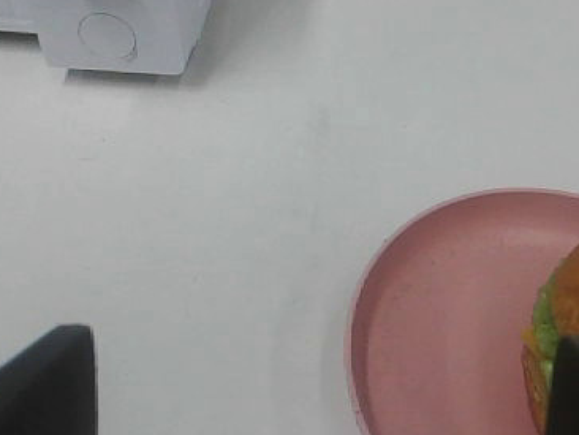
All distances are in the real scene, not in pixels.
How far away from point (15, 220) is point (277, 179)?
15.2cm

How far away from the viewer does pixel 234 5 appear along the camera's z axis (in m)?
0.597

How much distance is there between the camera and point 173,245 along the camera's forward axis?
450 millimetres

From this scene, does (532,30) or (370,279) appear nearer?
(370,279)

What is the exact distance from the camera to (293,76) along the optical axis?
544 mm

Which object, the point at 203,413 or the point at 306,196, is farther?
the point at 306,196

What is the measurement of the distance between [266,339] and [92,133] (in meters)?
0.190

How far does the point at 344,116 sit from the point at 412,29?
10.9 centimetres

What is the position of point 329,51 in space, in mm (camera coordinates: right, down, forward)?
(29, -119, 561)

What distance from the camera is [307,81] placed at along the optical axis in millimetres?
540

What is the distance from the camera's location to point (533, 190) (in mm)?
437

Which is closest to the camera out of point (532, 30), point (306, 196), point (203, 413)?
point (203, 413)

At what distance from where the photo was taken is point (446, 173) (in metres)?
0.483

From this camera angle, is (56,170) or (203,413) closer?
(203,413)

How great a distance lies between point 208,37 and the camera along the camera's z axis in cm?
57.3

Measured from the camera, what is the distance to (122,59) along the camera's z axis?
1.680ft

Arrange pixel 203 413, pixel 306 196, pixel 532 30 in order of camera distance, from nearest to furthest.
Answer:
pixel 203 413 < pixel 306 196 < pixel 532 30

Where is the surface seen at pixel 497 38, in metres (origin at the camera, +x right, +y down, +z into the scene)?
(0.153, -0.131, 0.569)

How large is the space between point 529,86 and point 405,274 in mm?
193

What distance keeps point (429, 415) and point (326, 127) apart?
0.674 ft

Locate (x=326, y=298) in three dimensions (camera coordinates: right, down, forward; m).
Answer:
(0.020, 0.043, 0.426)

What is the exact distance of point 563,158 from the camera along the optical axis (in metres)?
0.489

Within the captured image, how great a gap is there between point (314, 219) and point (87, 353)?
1.146ft
